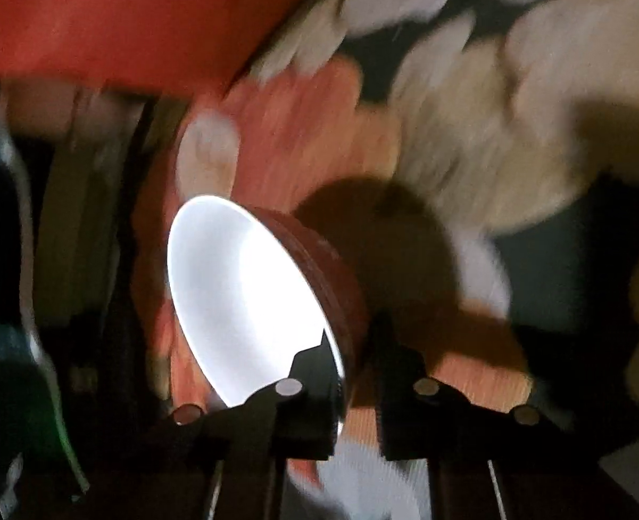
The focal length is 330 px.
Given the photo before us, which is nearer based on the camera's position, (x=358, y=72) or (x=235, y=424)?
(x=235, y=424)

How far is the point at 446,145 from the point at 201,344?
144 mm

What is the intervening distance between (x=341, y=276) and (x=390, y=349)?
3.0 centimetres

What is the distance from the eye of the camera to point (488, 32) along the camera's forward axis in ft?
0.308

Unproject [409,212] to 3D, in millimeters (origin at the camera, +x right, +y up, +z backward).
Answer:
(35, 18, -121)

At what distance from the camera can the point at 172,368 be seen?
274mm

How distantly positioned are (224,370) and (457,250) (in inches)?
4.77

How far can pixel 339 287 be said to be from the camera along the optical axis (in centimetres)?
10.5

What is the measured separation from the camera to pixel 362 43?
13.4 cm

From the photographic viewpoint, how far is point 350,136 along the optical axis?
0.456 feet

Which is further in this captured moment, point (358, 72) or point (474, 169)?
point (358, 72)

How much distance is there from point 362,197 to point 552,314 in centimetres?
8.8

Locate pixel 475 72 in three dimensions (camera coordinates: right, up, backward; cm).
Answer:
(5.8, 7.2, -10.0)

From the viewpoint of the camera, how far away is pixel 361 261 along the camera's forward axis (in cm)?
13.6

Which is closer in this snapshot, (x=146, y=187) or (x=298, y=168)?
(x=298, y=168)

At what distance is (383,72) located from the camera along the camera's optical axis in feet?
0.415

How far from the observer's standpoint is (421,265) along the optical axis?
0.119 meters

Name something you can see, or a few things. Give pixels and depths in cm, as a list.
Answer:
- bowl (247, 291): 15.3 cm
